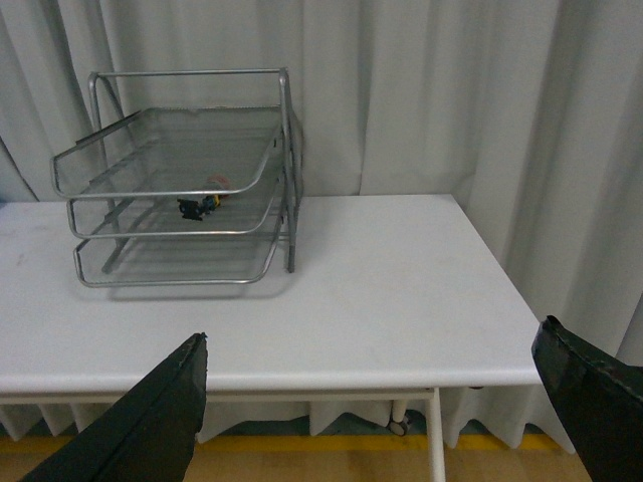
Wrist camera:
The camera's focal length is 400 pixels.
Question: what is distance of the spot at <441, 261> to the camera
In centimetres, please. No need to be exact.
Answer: 61 centimetres

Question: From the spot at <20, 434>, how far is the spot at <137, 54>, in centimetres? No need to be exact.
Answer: 118 centimetres

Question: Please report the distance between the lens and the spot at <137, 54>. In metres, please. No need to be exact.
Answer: 0.63 metres

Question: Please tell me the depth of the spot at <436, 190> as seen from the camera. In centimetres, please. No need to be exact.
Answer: 81 centimetres

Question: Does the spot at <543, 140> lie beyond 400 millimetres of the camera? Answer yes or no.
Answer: yes

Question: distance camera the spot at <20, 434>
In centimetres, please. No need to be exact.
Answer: 117 centimetres

